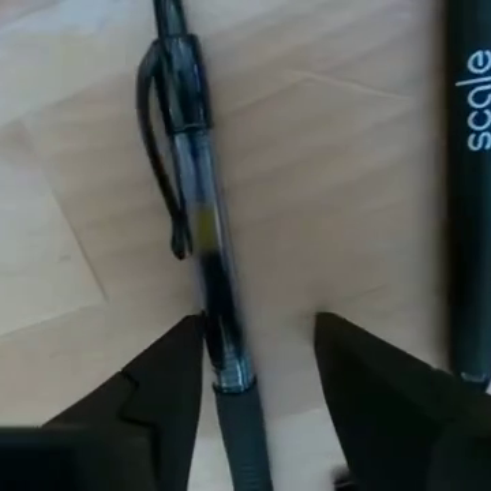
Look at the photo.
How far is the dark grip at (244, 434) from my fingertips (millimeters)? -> roughly 25mm
